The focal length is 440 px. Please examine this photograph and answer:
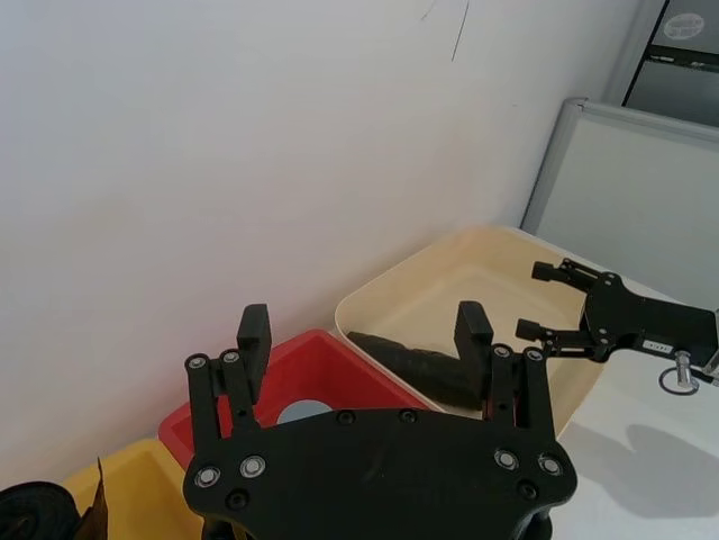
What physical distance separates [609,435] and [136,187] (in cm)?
53.2

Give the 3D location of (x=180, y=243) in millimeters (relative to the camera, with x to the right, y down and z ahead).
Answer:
(-141, -22, 348)

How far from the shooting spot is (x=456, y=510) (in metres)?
0.096

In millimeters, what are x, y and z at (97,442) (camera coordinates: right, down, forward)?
(-218, 142, 364)

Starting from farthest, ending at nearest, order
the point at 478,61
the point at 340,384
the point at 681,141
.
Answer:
the point at 681,141 > the point at 478,61 > the point at 340,384

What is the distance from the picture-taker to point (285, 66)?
34.8 centimetres

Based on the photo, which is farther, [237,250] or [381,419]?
[237,250]

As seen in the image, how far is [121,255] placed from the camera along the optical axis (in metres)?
0.315

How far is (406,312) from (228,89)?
1.297 feet

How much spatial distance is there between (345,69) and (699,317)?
14.16 inches

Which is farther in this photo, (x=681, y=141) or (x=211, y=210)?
(x=681, y=141)

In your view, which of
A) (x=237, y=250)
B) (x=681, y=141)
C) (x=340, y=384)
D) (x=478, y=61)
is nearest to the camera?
(x=237, y=250)

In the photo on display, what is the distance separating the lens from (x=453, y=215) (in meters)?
0.695

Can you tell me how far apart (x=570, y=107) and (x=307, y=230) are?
0.657 m

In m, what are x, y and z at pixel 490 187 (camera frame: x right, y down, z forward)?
(0.225, -0.143, 0.754)

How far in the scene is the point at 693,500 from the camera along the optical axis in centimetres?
43.7

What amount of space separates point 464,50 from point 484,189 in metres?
0.271

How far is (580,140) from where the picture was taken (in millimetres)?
853

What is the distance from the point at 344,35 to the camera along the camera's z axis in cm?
37.7

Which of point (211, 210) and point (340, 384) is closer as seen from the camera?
point (211, 210)

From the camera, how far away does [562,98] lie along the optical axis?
81.6 centimetres

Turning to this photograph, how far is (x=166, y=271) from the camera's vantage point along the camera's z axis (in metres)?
0.351

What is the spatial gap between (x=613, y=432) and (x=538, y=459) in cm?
47.7
